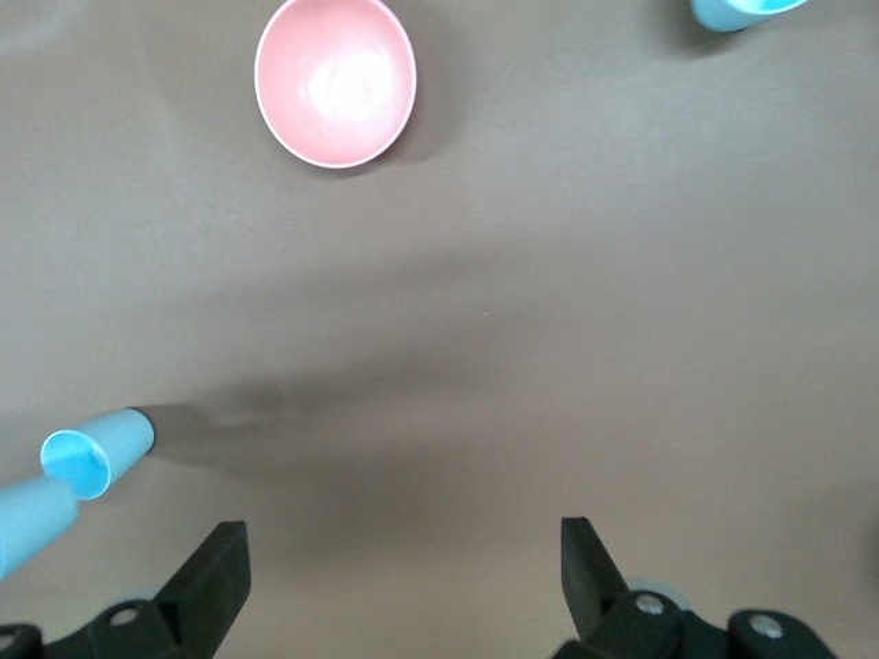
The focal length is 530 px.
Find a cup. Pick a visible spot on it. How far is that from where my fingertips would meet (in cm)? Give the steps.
Where the fingertips would meet: pixel (407, 525), depth ≈ 16.4 cm
Cup: pixel (89, 453), depth ≈ 54.0 cm
Forward = object depth − fingertip depth = 54.0 − 16.4 = 37.6 cm
Right of the fingertips ≈ -35.1 cm
Down from the fingertips ≈ 6.6 cm
Distance = √(forward² + right² + down²) = √(37.6² + (-35.1)² + 6.6²) = 51.9 cm
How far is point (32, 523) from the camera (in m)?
0.437
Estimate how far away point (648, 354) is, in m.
0.484
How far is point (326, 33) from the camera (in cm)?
43.8
